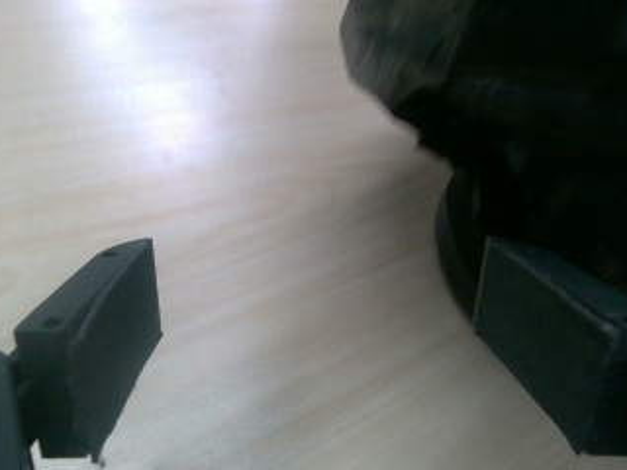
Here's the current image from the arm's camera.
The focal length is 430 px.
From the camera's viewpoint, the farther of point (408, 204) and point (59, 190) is point (408, 204).
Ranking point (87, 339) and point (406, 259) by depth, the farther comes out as point (406, 259).
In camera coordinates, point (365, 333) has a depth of 8in.
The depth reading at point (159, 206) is 8in.
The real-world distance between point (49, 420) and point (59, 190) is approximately 7in.
